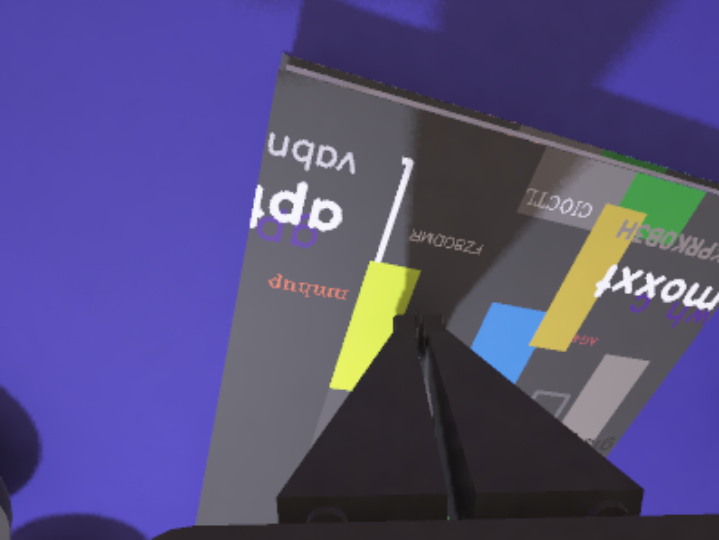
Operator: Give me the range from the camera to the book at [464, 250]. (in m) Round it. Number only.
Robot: 0.14
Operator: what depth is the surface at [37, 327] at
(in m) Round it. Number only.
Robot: 0.17
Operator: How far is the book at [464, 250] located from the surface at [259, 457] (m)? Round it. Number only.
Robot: 0.10
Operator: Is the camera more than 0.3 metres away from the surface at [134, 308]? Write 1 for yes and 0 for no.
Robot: 0
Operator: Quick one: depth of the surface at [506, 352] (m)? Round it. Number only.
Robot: 0.16
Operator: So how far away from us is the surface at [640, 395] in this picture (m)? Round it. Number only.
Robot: 0.18
